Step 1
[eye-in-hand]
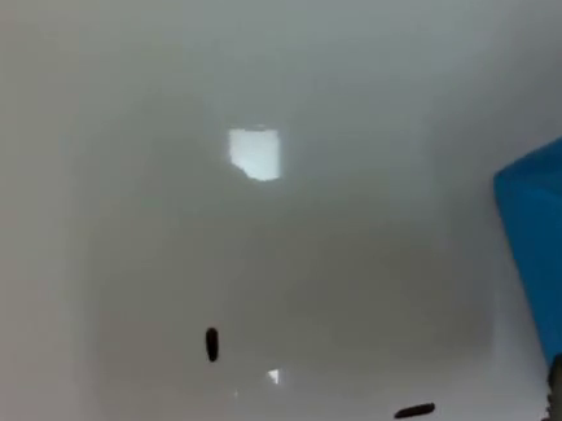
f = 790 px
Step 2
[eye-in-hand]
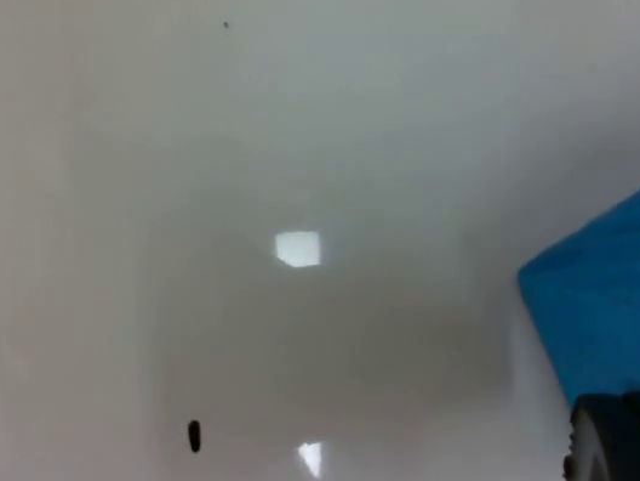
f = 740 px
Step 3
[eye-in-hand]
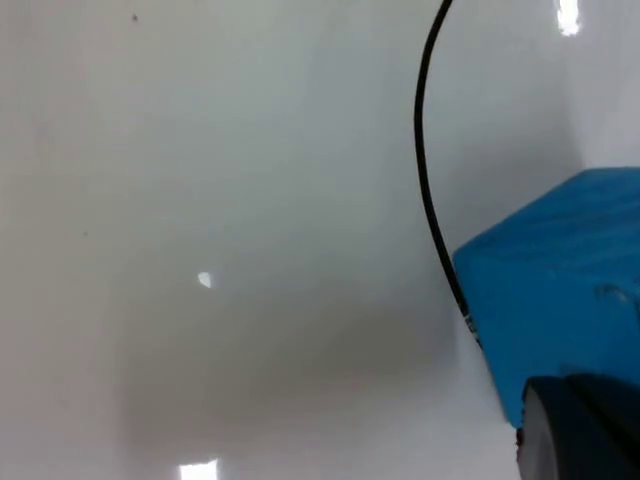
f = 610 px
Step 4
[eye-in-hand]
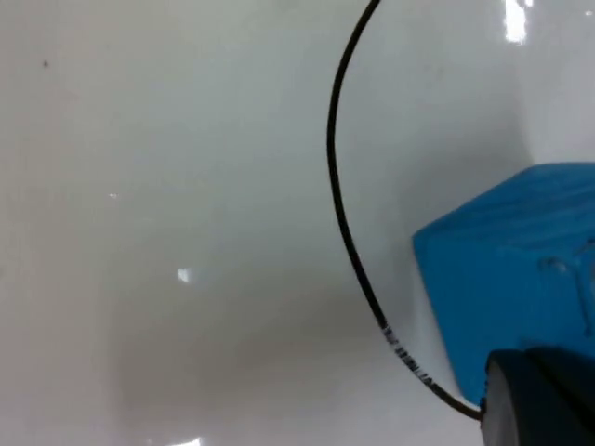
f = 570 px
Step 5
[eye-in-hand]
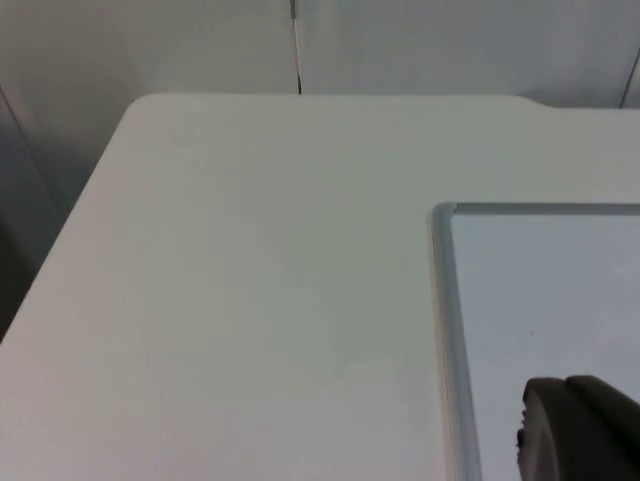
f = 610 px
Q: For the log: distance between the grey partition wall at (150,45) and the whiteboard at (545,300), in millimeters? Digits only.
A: 536
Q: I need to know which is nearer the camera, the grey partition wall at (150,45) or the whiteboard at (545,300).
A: whiteboard
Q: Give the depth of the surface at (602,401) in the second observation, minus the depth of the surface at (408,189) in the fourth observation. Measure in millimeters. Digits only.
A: -45
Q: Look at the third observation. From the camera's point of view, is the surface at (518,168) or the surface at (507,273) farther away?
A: surface at (518,168)
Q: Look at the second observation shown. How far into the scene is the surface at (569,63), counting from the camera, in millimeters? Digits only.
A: 153
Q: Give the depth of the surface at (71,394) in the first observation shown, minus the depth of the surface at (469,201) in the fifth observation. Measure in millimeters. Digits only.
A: -495
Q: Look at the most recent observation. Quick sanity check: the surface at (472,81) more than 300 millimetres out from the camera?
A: Yes
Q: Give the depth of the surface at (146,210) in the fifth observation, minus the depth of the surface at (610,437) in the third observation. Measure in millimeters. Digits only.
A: 523
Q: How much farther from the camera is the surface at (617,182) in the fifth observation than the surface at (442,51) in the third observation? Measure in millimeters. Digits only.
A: 480
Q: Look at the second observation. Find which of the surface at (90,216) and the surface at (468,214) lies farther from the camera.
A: surface at (468,214)
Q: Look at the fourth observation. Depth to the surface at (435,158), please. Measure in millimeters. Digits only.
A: 161
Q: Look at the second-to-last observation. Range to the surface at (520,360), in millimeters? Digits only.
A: 110
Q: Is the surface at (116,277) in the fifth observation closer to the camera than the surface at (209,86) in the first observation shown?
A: No
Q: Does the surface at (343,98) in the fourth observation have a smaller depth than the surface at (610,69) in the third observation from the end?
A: Yes
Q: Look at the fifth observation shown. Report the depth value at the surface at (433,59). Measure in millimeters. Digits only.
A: 743
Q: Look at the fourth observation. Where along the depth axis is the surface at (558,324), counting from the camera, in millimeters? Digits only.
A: 112
